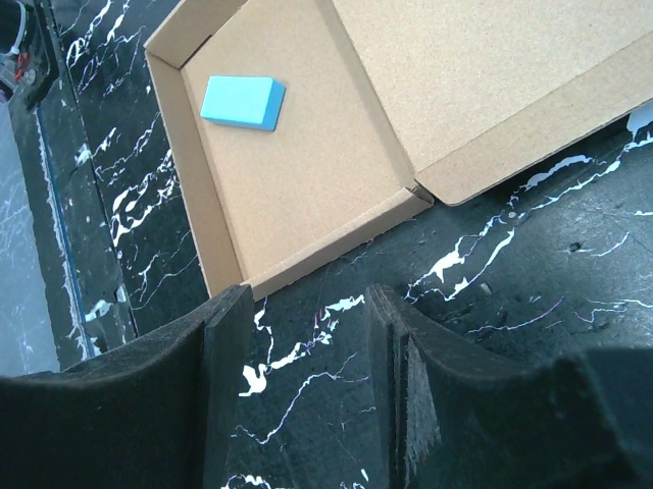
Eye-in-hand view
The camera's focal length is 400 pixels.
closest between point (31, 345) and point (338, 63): point (338, 63)
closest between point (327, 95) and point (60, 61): point (327, 95)
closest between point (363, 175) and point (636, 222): point (636, 222)
